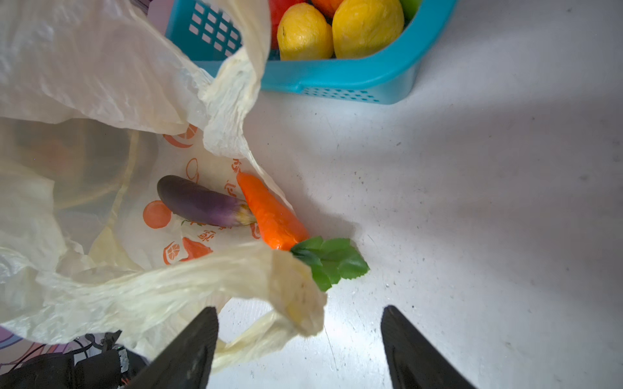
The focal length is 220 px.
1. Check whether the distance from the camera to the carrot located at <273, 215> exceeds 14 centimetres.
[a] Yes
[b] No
a
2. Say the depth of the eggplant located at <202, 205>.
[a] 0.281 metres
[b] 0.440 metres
a
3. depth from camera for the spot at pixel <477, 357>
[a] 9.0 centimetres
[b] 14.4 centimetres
b
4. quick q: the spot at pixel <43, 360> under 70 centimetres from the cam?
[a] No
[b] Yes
b
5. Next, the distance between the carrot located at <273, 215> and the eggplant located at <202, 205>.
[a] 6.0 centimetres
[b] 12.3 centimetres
b
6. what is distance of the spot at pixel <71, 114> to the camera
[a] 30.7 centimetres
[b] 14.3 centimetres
b
